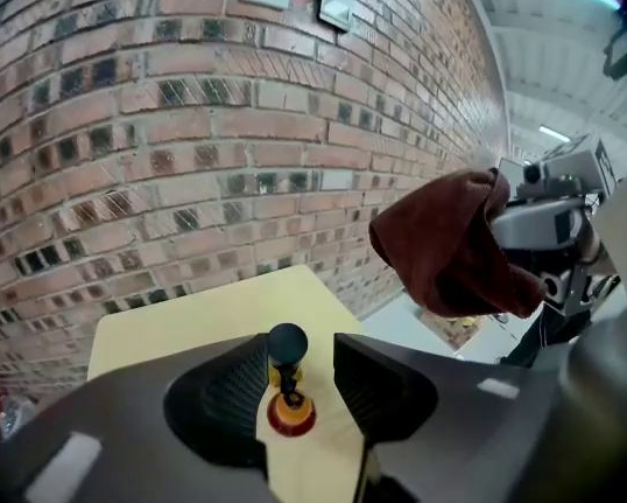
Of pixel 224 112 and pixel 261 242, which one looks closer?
pixel 224 112

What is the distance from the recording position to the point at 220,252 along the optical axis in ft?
1.248

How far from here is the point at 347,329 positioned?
1.206 feet

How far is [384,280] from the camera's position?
108.3cm

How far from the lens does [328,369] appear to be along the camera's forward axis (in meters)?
0.290

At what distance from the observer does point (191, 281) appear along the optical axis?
368 mm

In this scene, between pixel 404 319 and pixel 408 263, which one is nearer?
pixel 408 263

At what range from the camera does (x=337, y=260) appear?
26.25 inches

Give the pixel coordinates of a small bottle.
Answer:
(290, 413)

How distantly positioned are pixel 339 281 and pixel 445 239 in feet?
2.247

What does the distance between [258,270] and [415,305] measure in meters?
1.509

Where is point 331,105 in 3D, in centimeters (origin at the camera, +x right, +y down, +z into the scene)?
(4.8, -33.8, 34.0)

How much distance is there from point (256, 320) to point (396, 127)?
2.282 feet

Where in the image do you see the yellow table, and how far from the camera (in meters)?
(168,327), 0.291 meters

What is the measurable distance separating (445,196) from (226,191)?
13.93 inches

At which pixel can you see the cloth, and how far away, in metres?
(448, 250), 0.094 metres

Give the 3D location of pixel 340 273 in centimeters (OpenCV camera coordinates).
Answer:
(11.5, 9.2, 73.0)

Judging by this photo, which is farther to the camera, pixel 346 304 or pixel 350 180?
pixel 346 304

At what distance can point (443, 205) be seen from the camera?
0.314ft

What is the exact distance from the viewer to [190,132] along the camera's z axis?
226 mm
